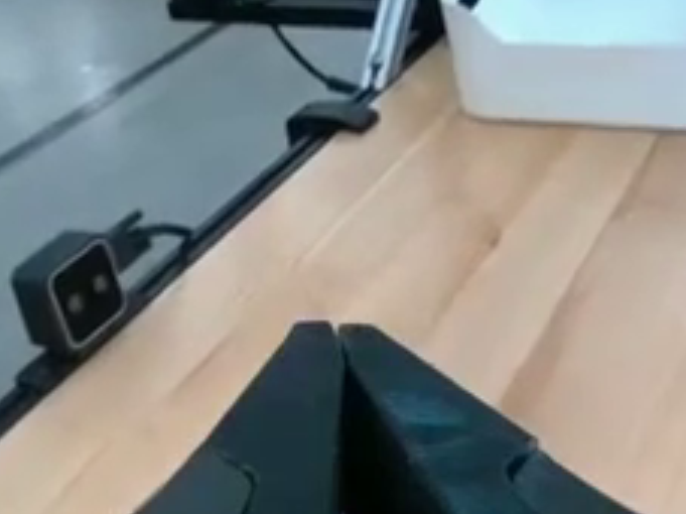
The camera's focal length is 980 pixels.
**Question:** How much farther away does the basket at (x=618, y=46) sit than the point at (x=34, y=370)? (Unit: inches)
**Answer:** 4.5 inches

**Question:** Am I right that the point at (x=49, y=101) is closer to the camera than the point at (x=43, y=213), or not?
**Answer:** no

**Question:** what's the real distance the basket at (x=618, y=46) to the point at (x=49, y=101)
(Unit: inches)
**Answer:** 103.1 inches

